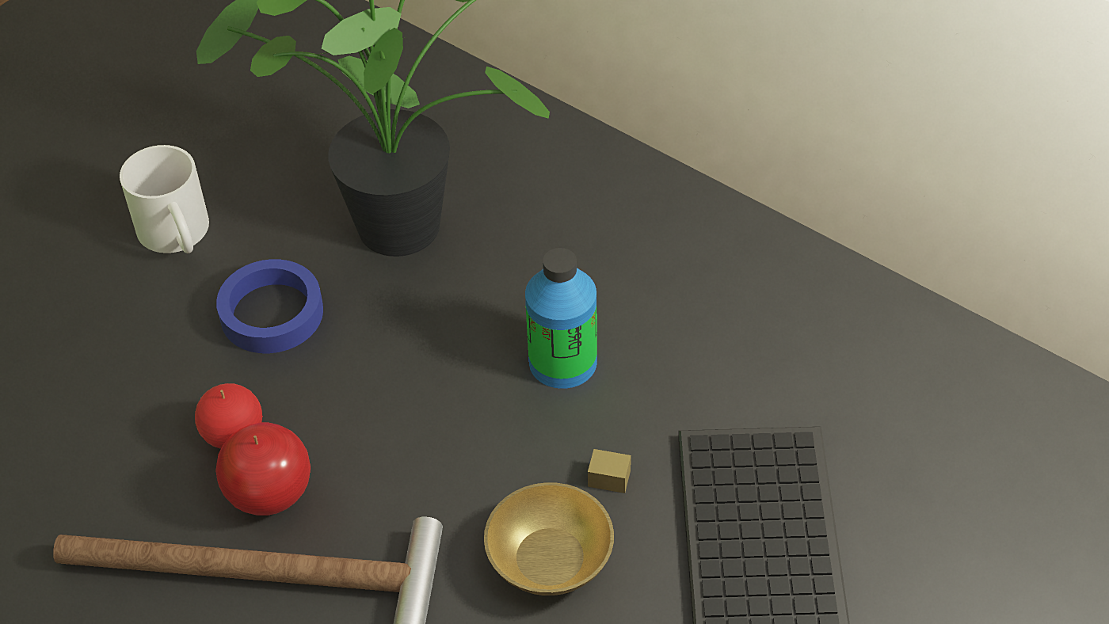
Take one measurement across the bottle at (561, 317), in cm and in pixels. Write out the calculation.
True size ≈ 6.3 cm
Edges: (527, 318), (596, 317)
Size in the image = √((596 - 527)² + (318 - 317)²) = 69 px
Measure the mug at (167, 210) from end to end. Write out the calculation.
True size ≈ 10.9 cm
Edges: (150, 146), (178, 251)
Size in the image = √((178 - 150)² + (251 - 146)²) = 109 px
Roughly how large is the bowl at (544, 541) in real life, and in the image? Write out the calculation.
True size ≈ 10.5 cm
Edges: (506, 580), (591, 495)
Size in the image = √((591 - 506)² + (580 - 495)²) = 120 px
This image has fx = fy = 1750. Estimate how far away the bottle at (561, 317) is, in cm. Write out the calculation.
Distance = focal length · true size / size in the image = 1750 · 6.3 / 69 = 159.8 cm
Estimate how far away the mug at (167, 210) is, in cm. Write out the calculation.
Distance = focal length · true size / size in the image = 1750 · 10.9 / 109 = 175.0 cm
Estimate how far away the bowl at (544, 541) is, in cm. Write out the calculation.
Distance = focal length · true size / size in the image = 1750 · 10.5 / 120 = 153.1 cm
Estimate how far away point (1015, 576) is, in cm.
150.4
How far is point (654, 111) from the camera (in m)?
2.091
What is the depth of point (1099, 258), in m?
1.783
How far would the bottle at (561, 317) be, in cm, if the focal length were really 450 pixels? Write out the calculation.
Distance = focal length · true size / size in the image = 450 · 6.3 / 69 = 41.1 cm
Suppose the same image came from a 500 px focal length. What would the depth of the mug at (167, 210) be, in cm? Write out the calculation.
Distance = focal length · true size / size in the image = 500 · 10.9 / 109 = 50.0 cm
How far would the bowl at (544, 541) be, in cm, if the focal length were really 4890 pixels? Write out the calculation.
Distance = focal length · true size / size in the image = 4890 · 10.5 / 120 = 427.9 cm
